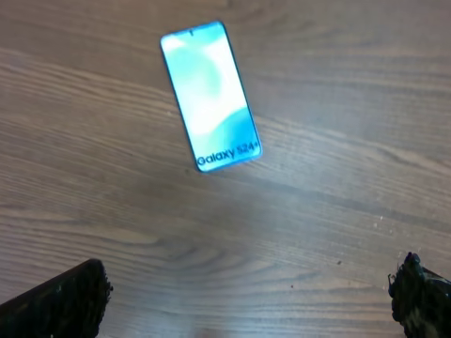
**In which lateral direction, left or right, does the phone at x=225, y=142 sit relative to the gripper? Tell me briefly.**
I'd say left.

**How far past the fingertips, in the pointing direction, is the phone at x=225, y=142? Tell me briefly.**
Roughly 24.5 cm ahead of the tips.

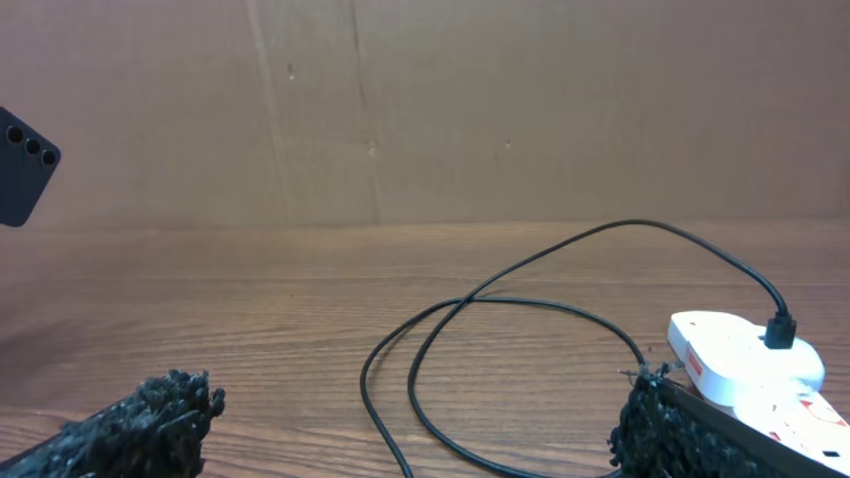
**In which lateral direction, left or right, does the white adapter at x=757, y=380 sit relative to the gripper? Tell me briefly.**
I'd say right.

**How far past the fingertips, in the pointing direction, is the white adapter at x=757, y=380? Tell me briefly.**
Roughly 13.3 cm ahead of the tips.

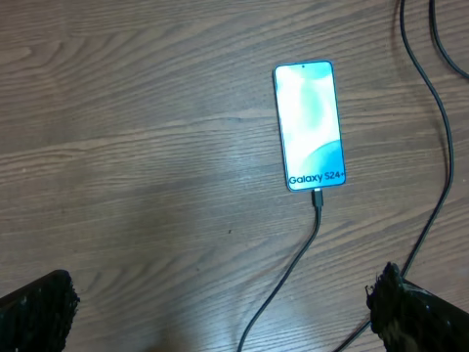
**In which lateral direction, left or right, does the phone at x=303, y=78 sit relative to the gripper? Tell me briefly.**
I'd say right.

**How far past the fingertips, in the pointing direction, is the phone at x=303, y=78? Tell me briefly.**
Roughly 33.9 cm ahead of the tips.

